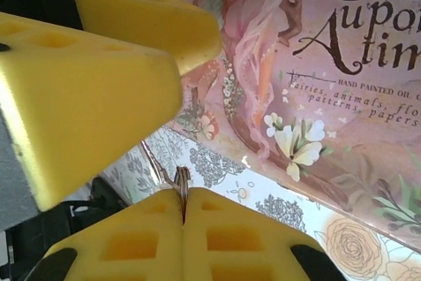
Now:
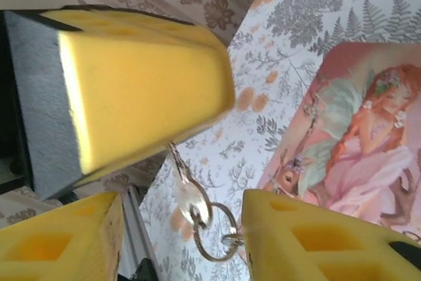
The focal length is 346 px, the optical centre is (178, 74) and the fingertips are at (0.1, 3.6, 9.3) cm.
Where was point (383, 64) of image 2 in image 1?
out of view
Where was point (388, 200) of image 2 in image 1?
[281, 18]
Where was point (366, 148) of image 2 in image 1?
out of view
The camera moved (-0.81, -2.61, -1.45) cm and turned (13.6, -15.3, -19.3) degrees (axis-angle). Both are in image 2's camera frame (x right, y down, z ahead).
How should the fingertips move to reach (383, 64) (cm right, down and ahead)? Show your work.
Same point in image 1: out of view, so can't triangulate
Depth by eye ≈ 22.0 cm
Right of the camera ≈ 13.2 cm
Down from the camera ≈ -0.7 cm
Offset = (right, down, depth) - fingertips = (13.2, -0.7, 22.0) - (0.1, 3.6, 9.3) = (13.1, -4.3, 12.7) cm
Would the fingertips close on that exact spot? no
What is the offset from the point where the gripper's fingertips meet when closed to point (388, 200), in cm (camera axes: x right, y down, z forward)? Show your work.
Same point in image 1: (281, 18)
Lens distortion: small
Corrected for the turn = (281, 18) rotated by (-13.6, 15.3, 19.3) degrees = (393, 157)
Parallax in y = 157 - 200 = -43 px
Pixels from centre = 157 - 74 = 83 px
Depth = (focal length * move down - pixels from centre * move ahead) / parallax = (346 * (-2.61) - 83 * (-1.45)) / (-43) = (-903.06 - (-120.35)) / (-43) = -782.71 / (-43) = 18.2 cm
Right of the camera ≈ 11.2 cm
Down from the camera ≈ 6.7 cm
Offset = (right, down, depth) - fingertips = (11.2, 6.7, 18.2) - (0.1, 3.6, 9.3) = (11.1, 3.1, 8.9) cm
Would the fingertips close on that exact spot? no
